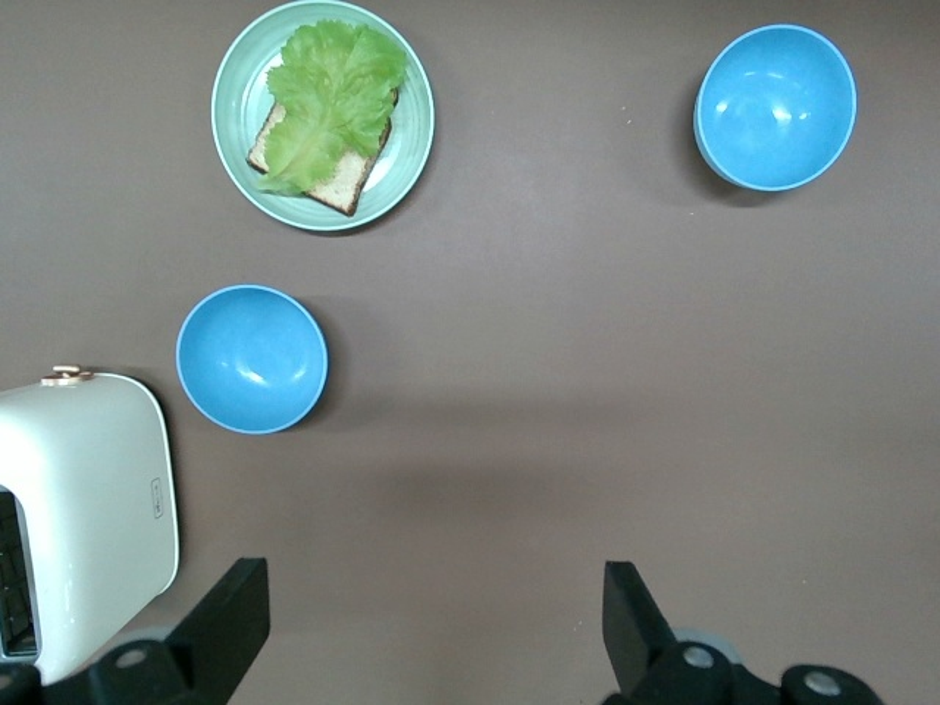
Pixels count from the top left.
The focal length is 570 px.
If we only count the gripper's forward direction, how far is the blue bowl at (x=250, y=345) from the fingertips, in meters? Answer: Estimated 0.382 m.
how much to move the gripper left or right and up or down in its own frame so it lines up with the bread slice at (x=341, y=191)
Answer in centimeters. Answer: Move the gripper 11.1 cm to the left and 18.2 cm up.
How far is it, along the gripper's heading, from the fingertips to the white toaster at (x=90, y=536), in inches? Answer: 10.7 in more.
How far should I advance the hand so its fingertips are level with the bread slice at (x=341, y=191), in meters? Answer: 0.369 m.
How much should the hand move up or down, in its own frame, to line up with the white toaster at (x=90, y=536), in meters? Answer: The gripper should go 0.102 m down.
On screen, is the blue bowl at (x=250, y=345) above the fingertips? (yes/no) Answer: Yes.
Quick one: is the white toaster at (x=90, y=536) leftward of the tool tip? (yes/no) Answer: Yes.
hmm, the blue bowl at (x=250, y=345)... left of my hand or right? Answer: Pretty sure it's left.
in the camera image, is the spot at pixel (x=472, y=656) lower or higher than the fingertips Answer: The spot at pixel (x=472, y=656) is lower in the camera image.
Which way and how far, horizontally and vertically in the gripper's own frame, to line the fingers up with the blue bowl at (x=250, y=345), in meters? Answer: In the gripper's own frame, pointing the fingers straight at the blue bowl at (x=250, y=345) calls for a shift of 0.204 m to the left and 0.041 m up.
